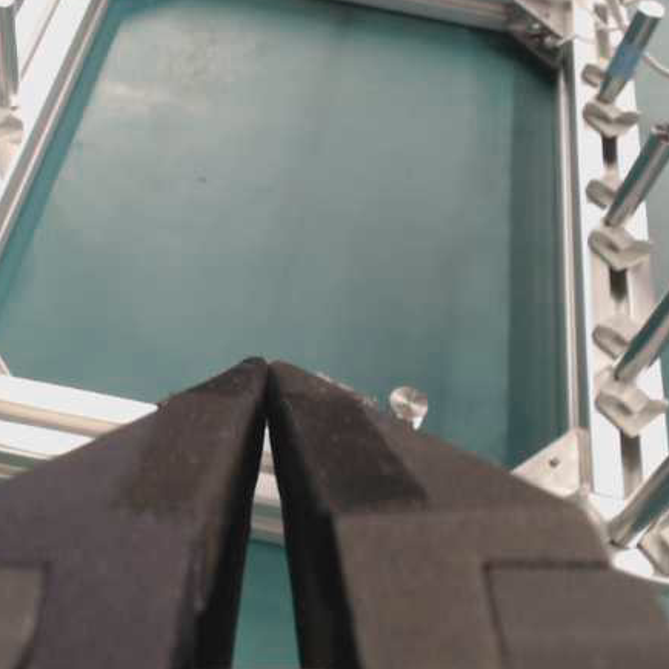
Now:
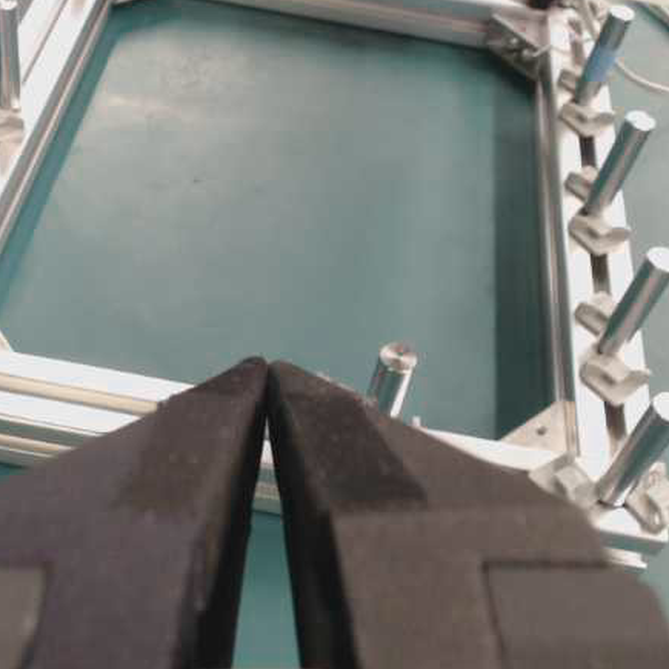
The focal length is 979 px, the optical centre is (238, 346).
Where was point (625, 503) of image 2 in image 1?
[638, 544]
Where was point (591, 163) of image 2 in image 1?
[613, 167]
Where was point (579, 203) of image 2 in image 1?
[599, 212]
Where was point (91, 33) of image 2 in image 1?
[94, 16]
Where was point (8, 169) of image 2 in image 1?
[7, 170]
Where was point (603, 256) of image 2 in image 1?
[623, 271]
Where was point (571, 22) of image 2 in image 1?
[597, 8]
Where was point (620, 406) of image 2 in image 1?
[636, 438]
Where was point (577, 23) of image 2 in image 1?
[603, 9]
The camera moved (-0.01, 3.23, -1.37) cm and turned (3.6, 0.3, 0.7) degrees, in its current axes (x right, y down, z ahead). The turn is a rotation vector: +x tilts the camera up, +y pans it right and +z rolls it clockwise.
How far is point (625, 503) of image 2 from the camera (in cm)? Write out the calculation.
Same point in image 1: (638, 544)
Lens distortion: small
Without the rotation = (638, 544) rotated by (-3.6, -0.3, -0.7) degrees = (641, 603)
Shift in y = 603 - 503 = 100 px
Pixels from centre = 603 - 346 = 257 px
Depth = (focal length * move down - pixels from centre * move ahead) / shift = (979 * 3.23 - 257 * (-1.37)) / 100 = (3162.17 - (-352.09)) / 100 = 3514.26 / 100 = 35.1 cm
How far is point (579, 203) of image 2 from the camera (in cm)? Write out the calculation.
Same point in image 1: (599, 212)
Lens distortion: small
Without the rotation = (599, 212) rotated by (-3.6, -0.3, -0.7) degrees = (590, 270)
Shift in y = 270 - 203 = 67 px
Pixels from centre = 270 - 346 = -76 px
Depth = (focal length * move down - pixels from centre * move ahead) / shift = (979 * 3.23 - (-76) * (-1.37)) / 67 = (3162.17 - 104.12) / 67 = 3058.05 / 67 = 45.6 cm
